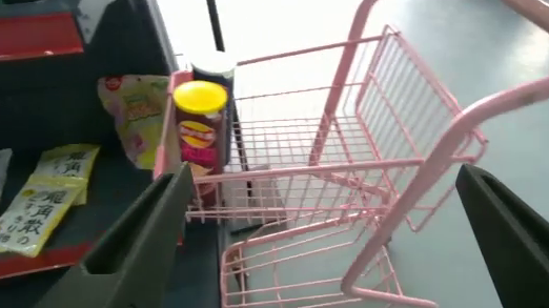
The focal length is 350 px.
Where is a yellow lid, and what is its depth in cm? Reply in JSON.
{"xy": [200, 96], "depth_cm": 45.8}
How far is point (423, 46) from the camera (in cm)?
225.7
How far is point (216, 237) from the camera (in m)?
1.115
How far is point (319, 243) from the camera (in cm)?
121.7
